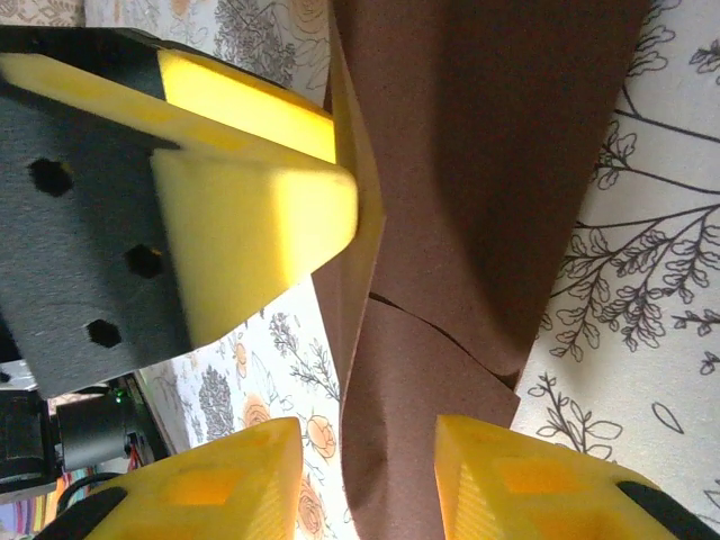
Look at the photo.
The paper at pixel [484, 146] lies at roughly 9.7 cm from the camera.
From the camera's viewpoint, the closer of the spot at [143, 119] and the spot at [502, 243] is the spot at [143, 119].
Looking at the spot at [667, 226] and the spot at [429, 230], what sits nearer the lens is the spot at [667, 226].
